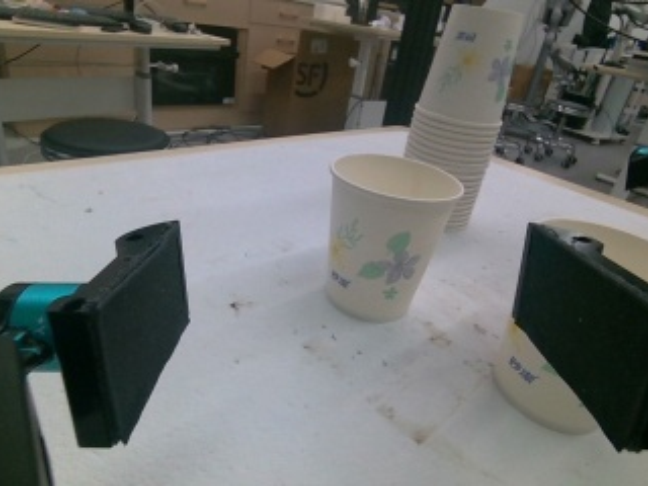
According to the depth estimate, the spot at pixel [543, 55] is 3.57 meters from the camera.
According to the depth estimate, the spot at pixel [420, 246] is 0.23 meters from the camera.
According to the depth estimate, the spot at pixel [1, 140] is 1.48 meters from the camera.
